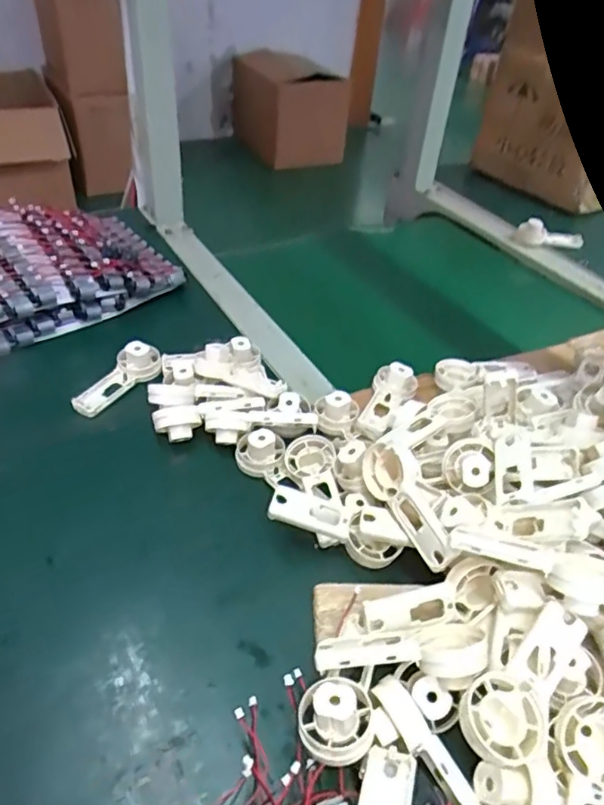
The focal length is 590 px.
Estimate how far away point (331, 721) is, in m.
0.294
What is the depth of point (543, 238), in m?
0.833
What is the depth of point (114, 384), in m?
0.523
